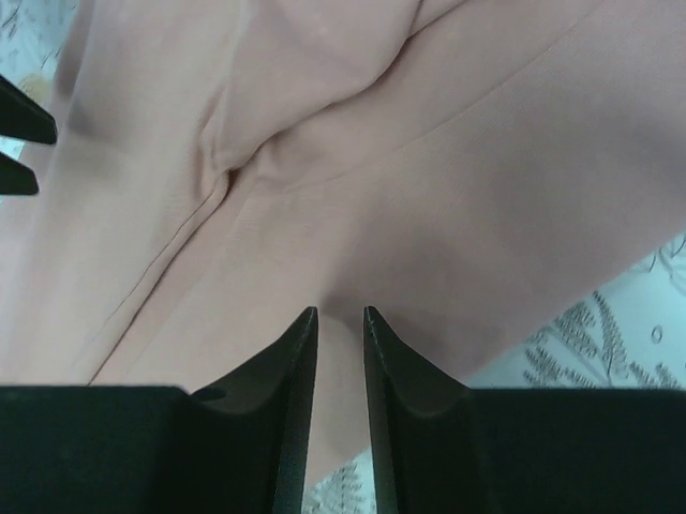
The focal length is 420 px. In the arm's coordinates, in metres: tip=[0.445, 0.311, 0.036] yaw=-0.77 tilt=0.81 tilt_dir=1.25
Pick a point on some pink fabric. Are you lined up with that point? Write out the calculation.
Pink fabric: at (451, 165)
Spot straight below the gripper: (354, 307)
Offset right in the image ≈ 0.035 m
Offset up in the image ≈ 0.052 m
Image right, in the arm's axes = (cos(yaw), sin(yaw)) = (cos(-0.77), sin(-0.77)) = (0.718, -0.696)
Image up, in the arm's axes = (-sin(yaw), cos(yaw)) = (0.696, 0.718)
Move = offset right × image right + offset up × image up = 0.035 × (0.718, -0.696) + 0.052 × (0.696, 0.718) = (0.061, 0.013) m
Target = tip + move = (0.445, 0.311) + (0.061, 0.013) = (0.506, 0.324) m
Distance to move = √(0.061² + 0.013²) = 0.062 m
Lined up (within 0.02 m)? 0.062 ≥ 0.02, so no
